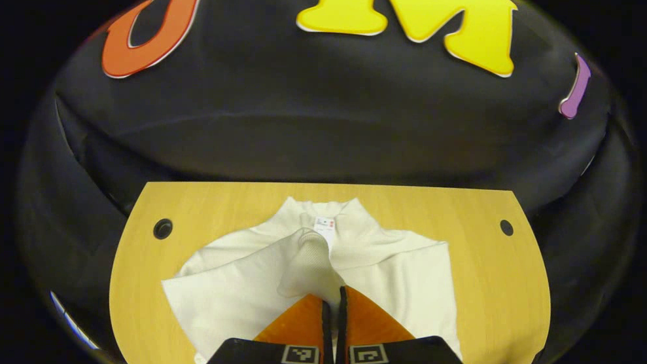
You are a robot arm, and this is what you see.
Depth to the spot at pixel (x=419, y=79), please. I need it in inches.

9.5

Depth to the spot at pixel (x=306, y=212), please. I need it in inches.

14.0

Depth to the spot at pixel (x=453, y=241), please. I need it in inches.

13.6

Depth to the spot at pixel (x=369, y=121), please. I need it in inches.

12.3

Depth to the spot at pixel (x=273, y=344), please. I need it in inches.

2.3

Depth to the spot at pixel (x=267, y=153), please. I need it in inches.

14.3

